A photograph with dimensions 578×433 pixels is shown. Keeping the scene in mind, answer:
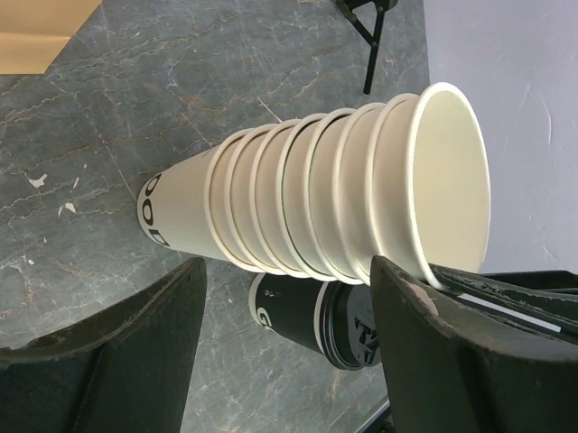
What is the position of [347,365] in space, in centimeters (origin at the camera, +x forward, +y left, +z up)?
(30.4, -4.5, -11.7)

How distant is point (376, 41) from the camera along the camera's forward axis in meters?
0.47

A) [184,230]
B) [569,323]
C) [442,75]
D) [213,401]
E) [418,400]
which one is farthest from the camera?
[442,75]

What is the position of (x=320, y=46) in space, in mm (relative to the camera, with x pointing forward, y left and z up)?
(453, -36, 198)

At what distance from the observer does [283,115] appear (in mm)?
411

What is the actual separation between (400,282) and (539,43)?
2.113 feet

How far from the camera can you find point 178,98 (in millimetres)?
323

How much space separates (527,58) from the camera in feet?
1.95

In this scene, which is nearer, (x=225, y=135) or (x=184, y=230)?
(x=184, y=230)

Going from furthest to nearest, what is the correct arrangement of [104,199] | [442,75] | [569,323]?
[442,75]
[104,199]
[569,323]

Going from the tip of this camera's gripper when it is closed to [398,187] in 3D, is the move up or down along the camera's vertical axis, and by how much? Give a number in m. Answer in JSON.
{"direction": "up", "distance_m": 0.029}

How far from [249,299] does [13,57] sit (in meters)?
0.26

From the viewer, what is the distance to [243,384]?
0.37 meters

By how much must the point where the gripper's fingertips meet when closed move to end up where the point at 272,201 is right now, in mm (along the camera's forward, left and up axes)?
(28, 7, 26)

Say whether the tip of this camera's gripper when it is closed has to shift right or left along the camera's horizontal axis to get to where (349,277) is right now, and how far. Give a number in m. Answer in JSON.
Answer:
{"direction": "right", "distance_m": 0.027}

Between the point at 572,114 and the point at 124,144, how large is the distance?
0.61 metres

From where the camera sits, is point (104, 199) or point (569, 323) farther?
point (104, 199)

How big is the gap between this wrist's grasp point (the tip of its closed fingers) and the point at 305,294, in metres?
0.17

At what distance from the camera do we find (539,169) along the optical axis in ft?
1.99

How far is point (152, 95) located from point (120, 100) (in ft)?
0.09

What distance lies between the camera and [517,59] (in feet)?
1.98

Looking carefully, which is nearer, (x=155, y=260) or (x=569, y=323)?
(x=569, y=323)

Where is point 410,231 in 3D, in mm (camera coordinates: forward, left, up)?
(134, -42, -5)

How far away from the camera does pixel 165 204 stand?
10.00 inches

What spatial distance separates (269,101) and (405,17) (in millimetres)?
347

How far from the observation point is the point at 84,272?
272mm

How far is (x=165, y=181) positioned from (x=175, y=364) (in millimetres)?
173
